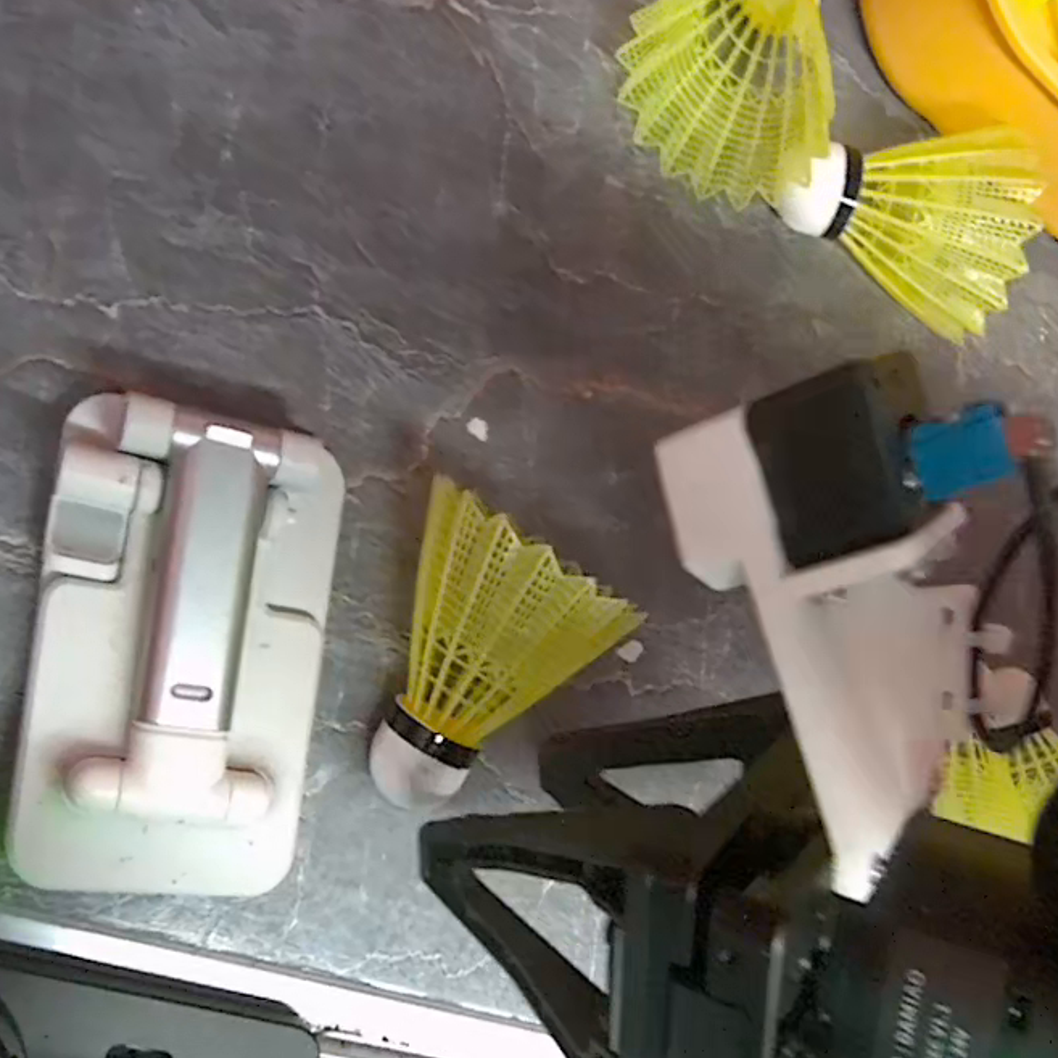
**Along whichever side is longest, how long is the white stand at pixel (195, 503)?**
roughly 4.2 inches

**Which one is more in the foreground, the white stand at pixel (195, 503) or the yellow-green shuttlecock at pixel (925, 208)?**
the white stand

